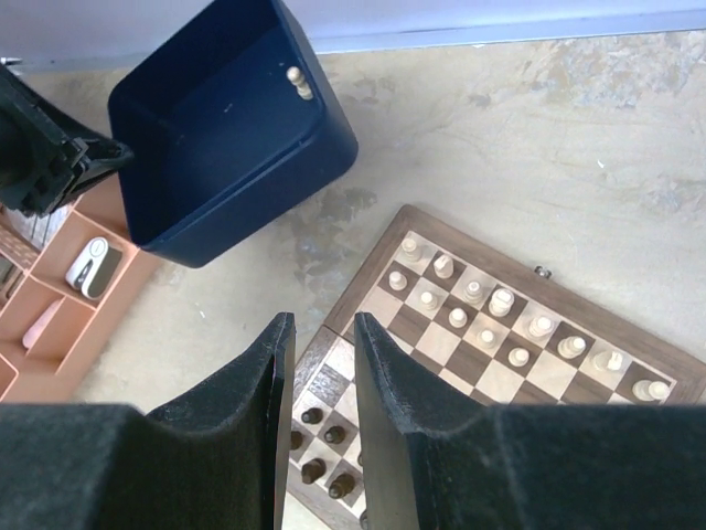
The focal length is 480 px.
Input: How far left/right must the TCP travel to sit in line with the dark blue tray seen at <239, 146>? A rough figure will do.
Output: left: 0.08 metres
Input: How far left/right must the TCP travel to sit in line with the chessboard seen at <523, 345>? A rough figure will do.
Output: right: 0.17 metres
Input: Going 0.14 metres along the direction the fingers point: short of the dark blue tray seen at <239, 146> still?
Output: yes
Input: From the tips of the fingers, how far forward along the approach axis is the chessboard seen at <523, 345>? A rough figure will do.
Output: ~0.13 metres
